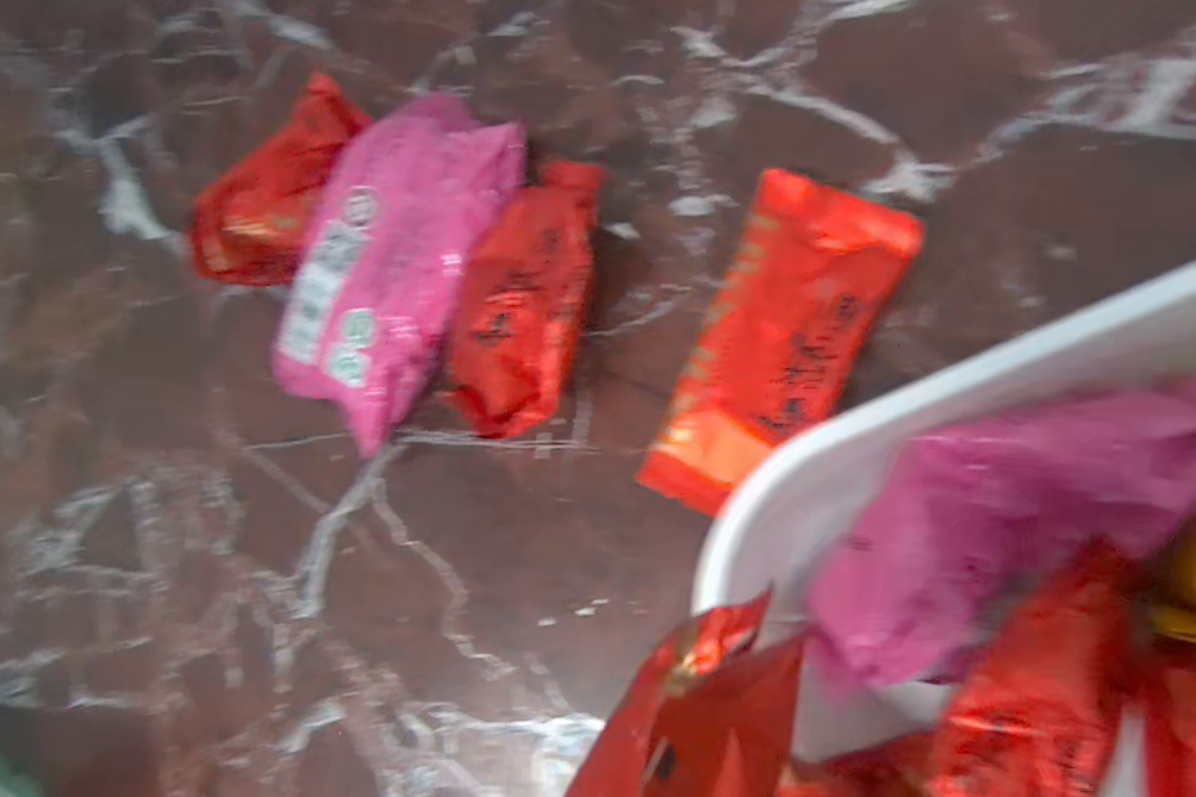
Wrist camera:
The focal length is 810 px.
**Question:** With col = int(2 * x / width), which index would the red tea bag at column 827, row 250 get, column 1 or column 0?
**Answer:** Column 1

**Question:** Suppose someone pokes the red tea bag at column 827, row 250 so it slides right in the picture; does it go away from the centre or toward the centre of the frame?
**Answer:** Away from the centre

